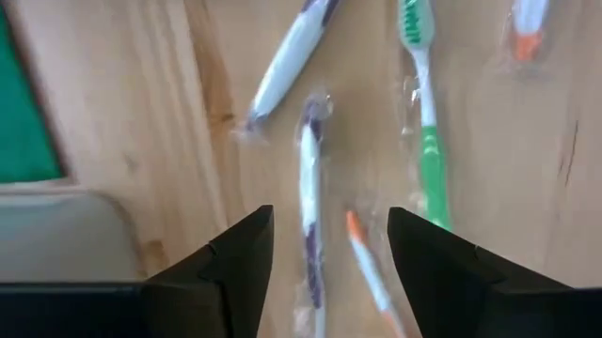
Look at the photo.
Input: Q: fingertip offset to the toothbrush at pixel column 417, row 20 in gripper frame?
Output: Right 40 millimetres; up 73 millimetres; forward 51 millimetres
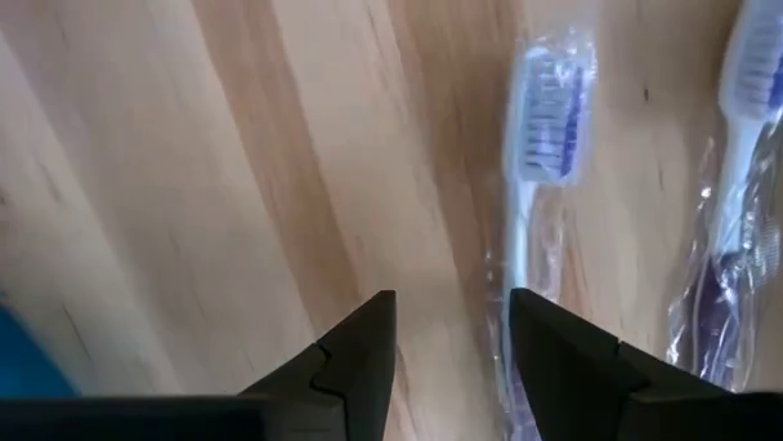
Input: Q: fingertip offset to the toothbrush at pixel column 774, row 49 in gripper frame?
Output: Right 71 millimetres; up 61 millimetres; forward 8 millimetres
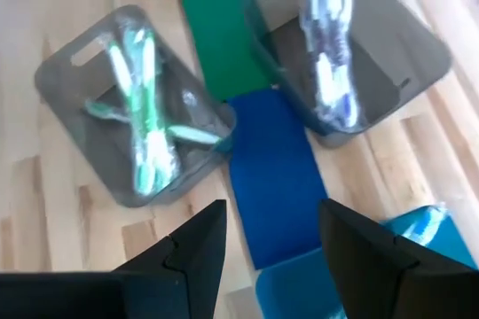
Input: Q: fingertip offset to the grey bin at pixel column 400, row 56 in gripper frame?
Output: Right 162 millimetres; up 51 millimetres; forward 253 millimetres
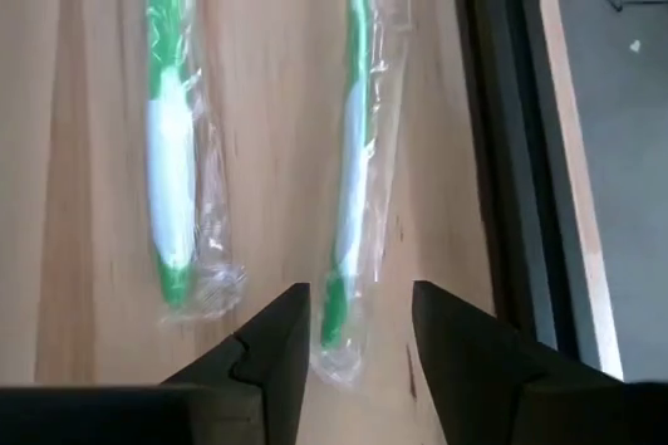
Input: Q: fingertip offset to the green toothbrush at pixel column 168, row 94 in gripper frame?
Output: Left 63 millimetres; up 49 millimetres; forward 44 millimetres
